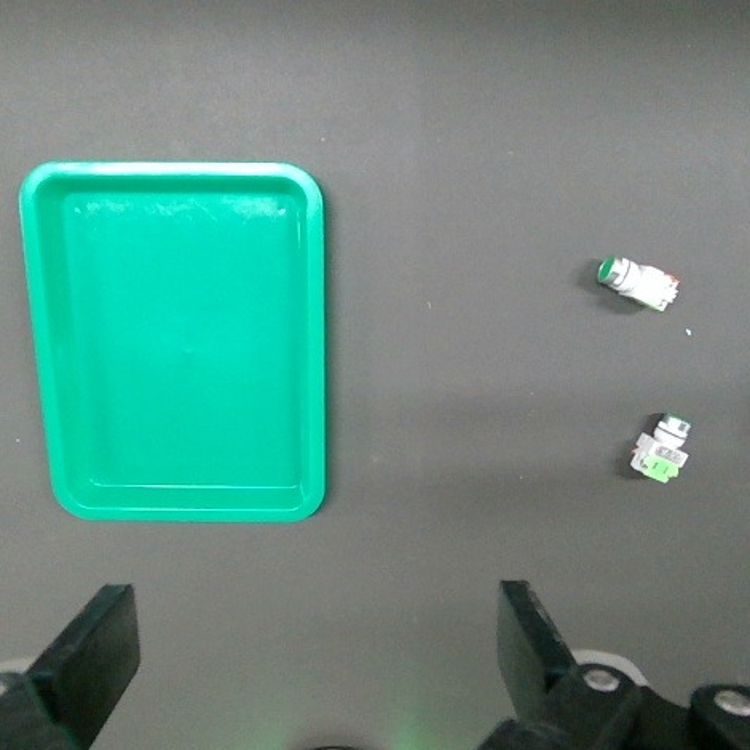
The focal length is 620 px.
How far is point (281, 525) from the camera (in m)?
0.64
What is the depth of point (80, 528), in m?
0.64
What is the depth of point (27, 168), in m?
0.55
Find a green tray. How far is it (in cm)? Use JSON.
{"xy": [179, 296], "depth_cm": 57.8}
